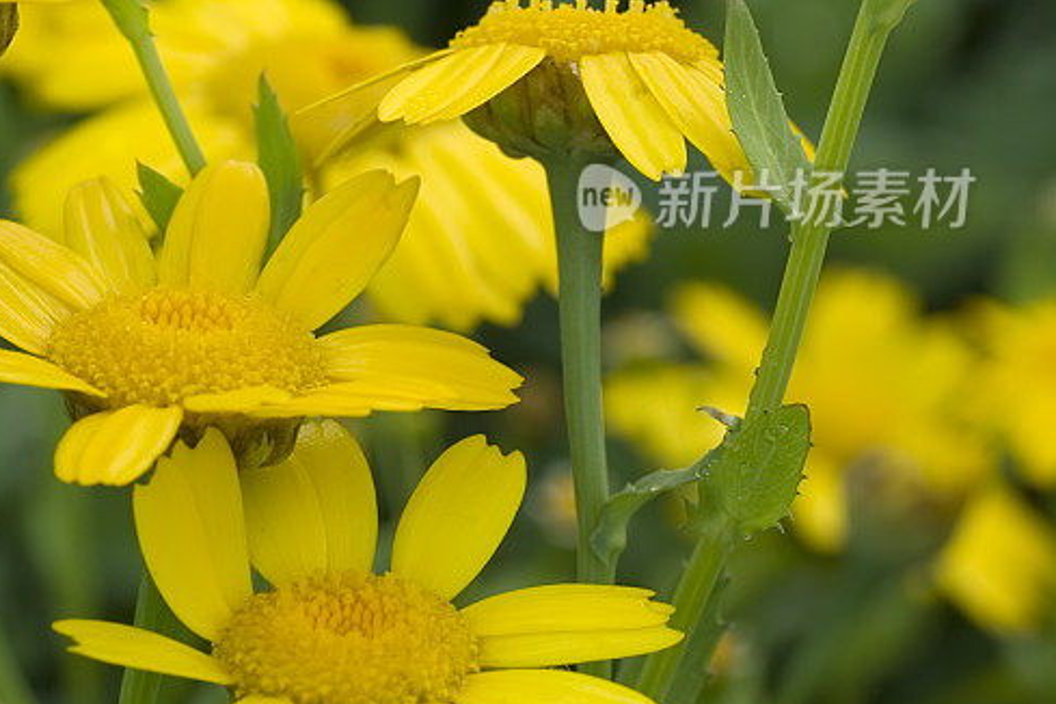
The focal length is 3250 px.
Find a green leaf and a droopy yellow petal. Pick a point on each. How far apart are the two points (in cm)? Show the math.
Green leaf: at (759, 104), depth ≈ 22.3 cm
Droopy yellow petal: at (195, 534), depth ≈ 21.5 cm
Offset in the image plane ≈ 4.8 cm
Depth offset = 22.3 - 21.5 = 0.8 cm
Total distance = √(offset in the image plane² + depth offset²) = √(4.8² + 0.8²) = 4.9 cm
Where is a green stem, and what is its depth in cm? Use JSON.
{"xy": [581, 361], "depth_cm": 23.2}
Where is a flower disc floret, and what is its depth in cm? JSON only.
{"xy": [184, 346], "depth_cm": 21.5}
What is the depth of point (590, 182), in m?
0.240
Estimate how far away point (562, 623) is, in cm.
21.5
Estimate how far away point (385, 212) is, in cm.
22.4
